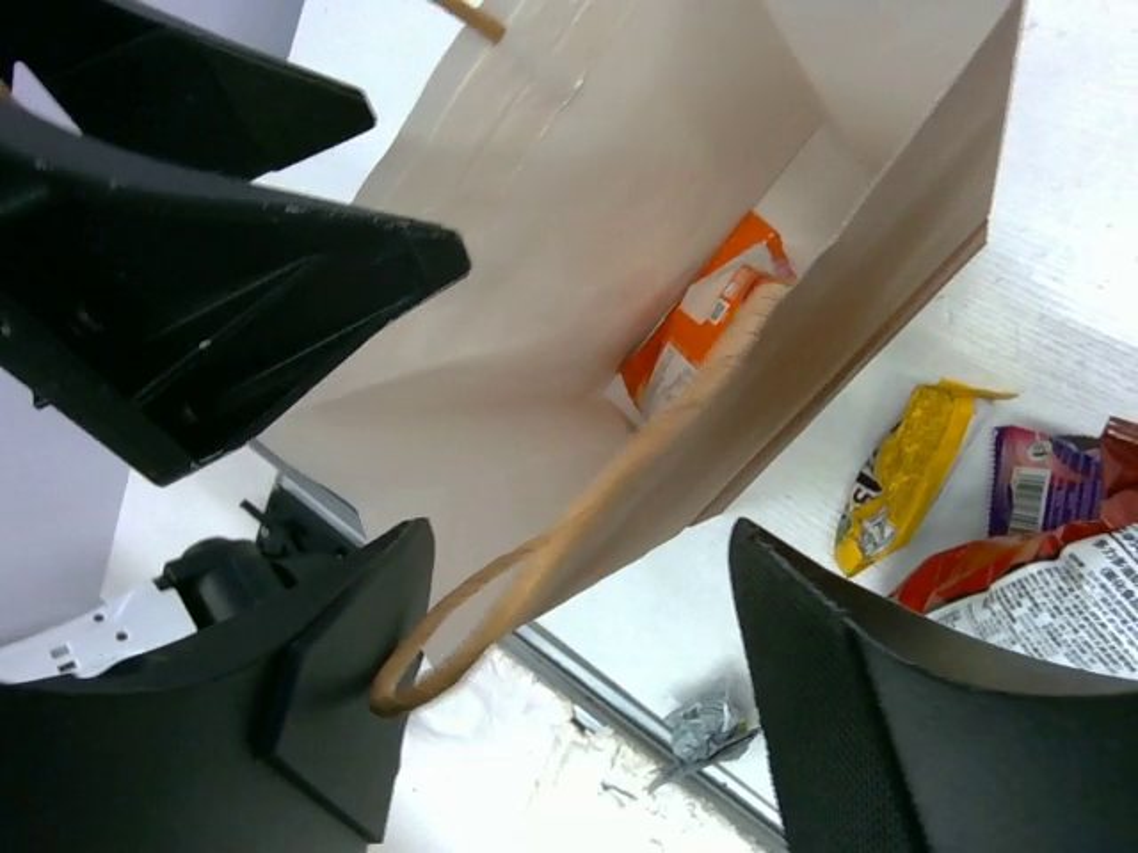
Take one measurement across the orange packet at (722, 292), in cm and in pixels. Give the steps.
Physical size ≈ 12.4 cm
Edge pixels: (627, 390), (778, 237)
Size in pixels = √((778 − 627)² + (390 − 237)²) = 215 px
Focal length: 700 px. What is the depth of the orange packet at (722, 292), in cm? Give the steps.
Distance = focal length × physical size / size in pixels = 700 × 12.4 / 215 = 40.4 cm
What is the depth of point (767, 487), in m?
0.42
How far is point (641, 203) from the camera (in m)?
0.31
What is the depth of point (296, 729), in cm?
8.0
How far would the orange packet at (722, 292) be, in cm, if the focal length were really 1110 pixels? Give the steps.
Distance = focal length × physical size / size in pixels = 1110 × 12.4 / 215 = 64.0 cm
